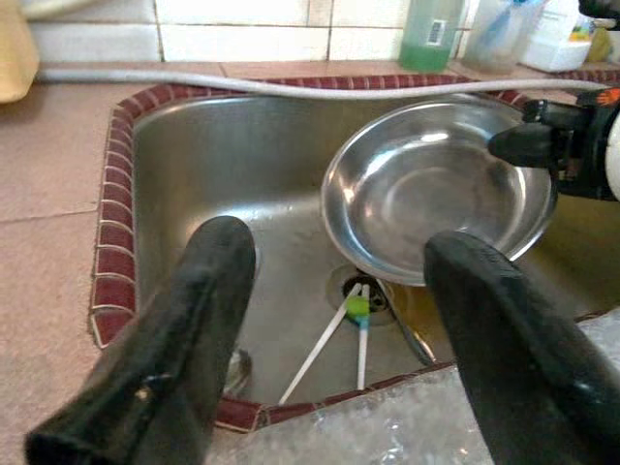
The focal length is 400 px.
I'm wondering how far the bowl near (x=431, y=185) is from the spot at pixel (x=87, y=354).
A) 10.1 centimeters
B) 16.8 centimeters
C) 6.0 centimeters
D) 28.0 centimeters
Answer:
D
Q: distance between the spot at pixel (x=430, y=21) and the spot at pixel (x=189, y=190)?
A) 61.3 centimeters
B) 17.8 centimeters
C) 33.0 centimeters
D) 113.7 centimeters
Answer:
C
Which has the larger depth value, the spot at pixel (x=341, y=130) or the bowl near (x=431, y=185)?
A) the bowl near (x=431, y=185)
B) the spot at pixel (x=341, y=130)
Answer:
B
I'd like the distance from the camera to the spot at pixel (x=23, y=331).
A) 9.0 centimeters
B) 14.9 centimeters
Answer:
B
Give me the range from the camera to the spot at pixel (x=605, y=194).
A) 13.8 centimeters
B) 8.0 centimeters
C) 23.8 centimeters
Answer:
C
If I'm looking through this camera, how far away is the spot at pixel (x=276, y=258)?
A) 42.0 centimeters
B) 84.4 centimeters
Answer:
A
What distance is the spot at pixel (x=430, y=21) from the camera at?
A) 25.9 centimeters
B) 44.1 centimeters
Answer:
B
